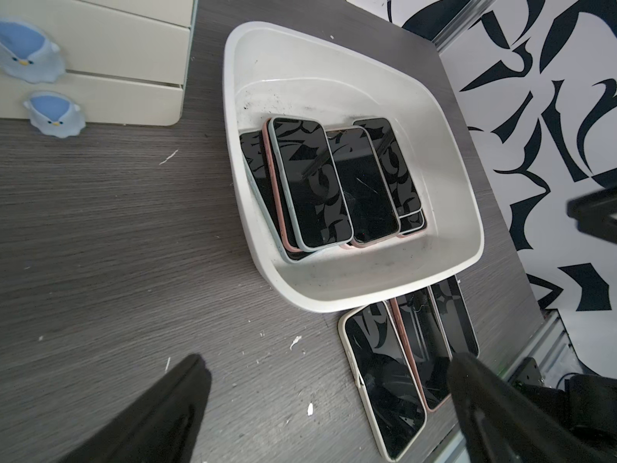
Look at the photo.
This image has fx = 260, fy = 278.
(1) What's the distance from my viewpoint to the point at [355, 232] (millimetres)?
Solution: 317 millimetres.
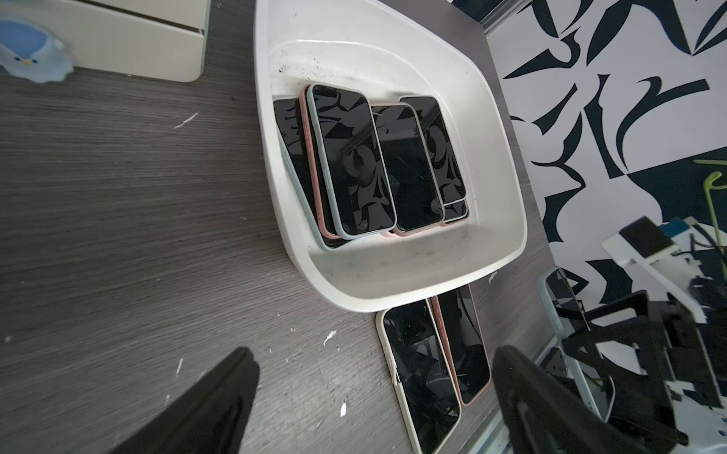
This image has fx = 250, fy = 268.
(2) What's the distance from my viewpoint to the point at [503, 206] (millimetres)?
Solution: 383 millimetres.
